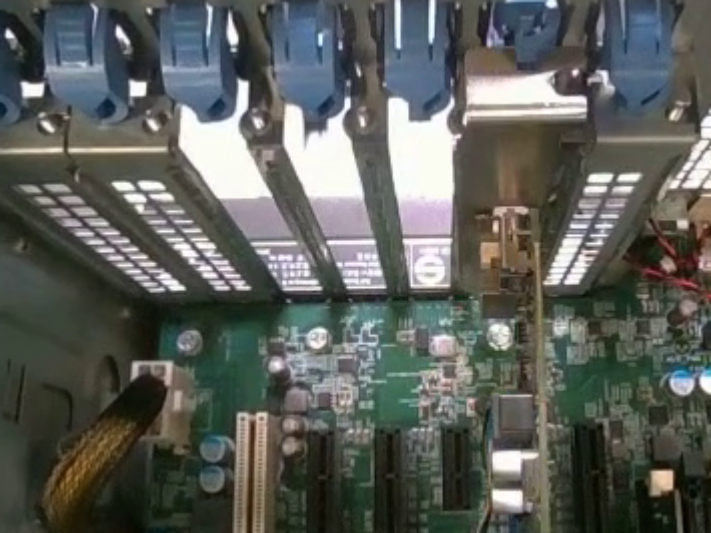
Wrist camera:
What's the distance to the gpu at (515, 429) from the camera position? A rough figure will do. Tell me briefly.
=> 147 millimetres, roughly.
Of the two, the spot at pixel (117, 73) and the spot at pixel (487, 363), which is closest to the camera? Tell me briefly.
=> The closer one is the spot at pixel (117, 73).
For this image, is the camera closer to the spot at pixel (663, 227) or not, when compared with the spot at pixel (525, 127)? (Y/N)
=> N.
How far apart are the spot at pixel (589, 319) and the gpu at (515, 429) in real space, point to point? A rough figure will do. Tell me briefly.
=> roughly 114 millimetres
The spot at pixel (525, 127) and the spot at pixel (487, 363): distance? A rough figure will do. Tell me briefly.
=> About 113 millimetres, straight-line.
Under 330 millimetres from the camera, the spot at pixel (363, 249)? (Y/N)
=> Y.
